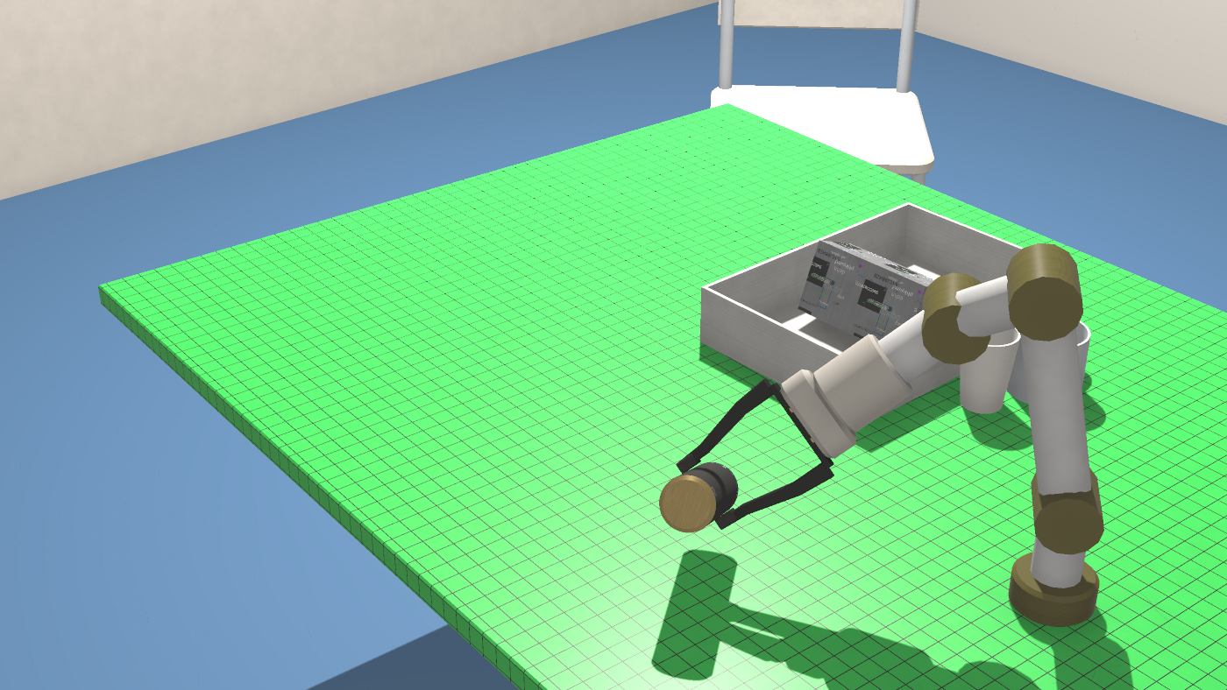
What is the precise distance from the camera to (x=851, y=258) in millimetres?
1940

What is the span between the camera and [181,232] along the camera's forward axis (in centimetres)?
394.1

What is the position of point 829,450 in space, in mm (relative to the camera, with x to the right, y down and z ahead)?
(199, 97, 1496)

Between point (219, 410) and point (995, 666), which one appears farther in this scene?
point (219, 410)

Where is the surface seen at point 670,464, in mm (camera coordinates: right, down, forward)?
(62, 128, 1738)

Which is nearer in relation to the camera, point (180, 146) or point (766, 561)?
point (766, 561)

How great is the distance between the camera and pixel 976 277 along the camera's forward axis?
2102 mm

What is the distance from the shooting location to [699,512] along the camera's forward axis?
1475mm

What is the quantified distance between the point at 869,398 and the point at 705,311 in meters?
0.499

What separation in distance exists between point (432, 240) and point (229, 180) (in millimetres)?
2144

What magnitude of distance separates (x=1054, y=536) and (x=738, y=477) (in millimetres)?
372

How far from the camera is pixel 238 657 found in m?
2.555

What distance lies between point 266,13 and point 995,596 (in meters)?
3.370

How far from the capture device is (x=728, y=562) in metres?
1.585

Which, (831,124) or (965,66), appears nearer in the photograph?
(831,124)

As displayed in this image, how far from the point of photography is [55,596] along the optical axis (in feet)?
8.826

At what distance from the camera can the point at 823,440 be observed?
4.906 feet

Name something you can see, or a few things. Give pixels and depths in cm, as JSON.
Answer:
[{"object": "cup", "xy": [989, 374], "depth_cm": 179.6}]
